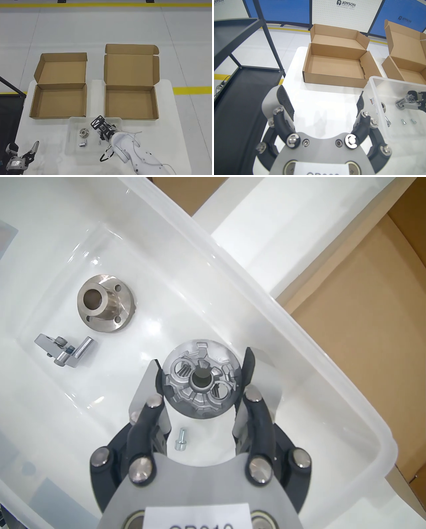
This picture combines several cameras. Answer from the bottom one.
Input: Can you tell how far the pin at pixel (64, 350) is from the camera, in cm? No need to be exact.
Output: The camera is 15 cm from the pin at pixel (64, 350).
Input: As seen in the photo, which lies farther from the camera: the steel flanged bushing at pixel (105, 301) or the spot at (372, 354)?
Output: The spot at (372, 354) sits farther back.
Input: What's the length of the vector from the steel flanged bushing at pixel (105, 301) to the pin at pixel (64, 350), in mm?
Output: roughly 65 mm
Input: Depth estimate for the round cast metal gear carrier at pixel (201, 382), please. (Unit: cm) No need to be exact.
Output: Approximately 10 cm.
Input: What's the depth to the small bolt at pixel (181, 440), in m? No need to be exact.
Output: Roughly 0.17 m.
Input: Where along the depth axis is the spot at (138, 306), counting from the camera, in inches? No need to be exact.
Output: Roughly 6 in.
